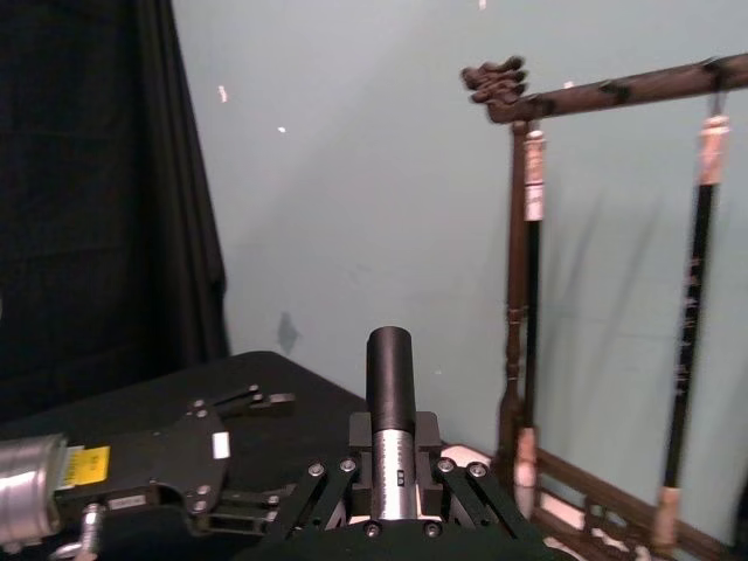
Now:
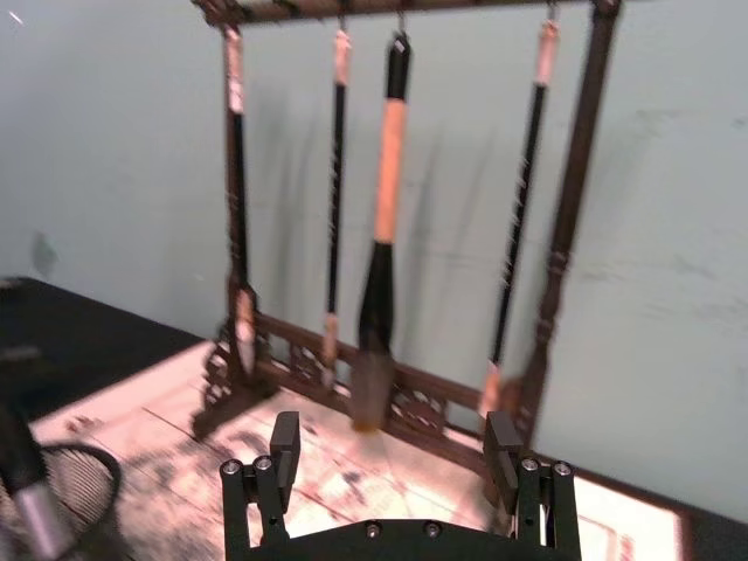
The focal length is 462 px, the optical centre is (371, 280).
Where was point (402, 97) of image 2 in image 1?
out of view
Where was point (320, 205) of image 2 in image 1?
[601, 306]
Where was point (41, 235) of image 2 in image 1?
[286, 314]
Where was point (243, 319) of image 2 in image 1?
[525, 461]
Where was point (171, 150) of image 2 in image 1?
[414, 240]
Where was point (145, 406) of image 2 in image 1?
hidden
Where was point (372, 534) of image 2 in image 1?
on the gripper
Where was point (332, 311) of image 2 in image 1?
[672, 484]
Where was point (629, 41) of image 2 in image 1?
out of view
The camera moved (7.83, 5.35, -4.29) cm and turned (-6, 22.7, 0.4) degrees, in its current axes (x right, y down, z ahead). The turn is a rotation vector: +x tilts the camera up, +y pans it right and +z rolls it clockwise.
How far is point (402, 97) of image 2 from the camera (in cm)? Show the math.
Match in image 1: out of view, so can't triangulate
Depth by eye ≈ 25.8 cm
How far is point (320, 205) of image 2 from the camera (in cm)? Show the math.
Match in image 1: (601, 306)
Lens distortion: small
With the camera's turn undone = (601, 306) rotated by (6, -22.7, -0.4) degrees = (401, 256)
Disparity in x = 401 - 320 = 81 px
Pixels from centre = 401 - 371 = 30 px
Depth = (focal length × move right - pixels from centre × move ahead) / disparity = (462 × 7.83 - 30 × (-4.29)) / 81 = (3617.46 - (-128.7)) / 81 = 3746.16 / 81 = 46.2 cm
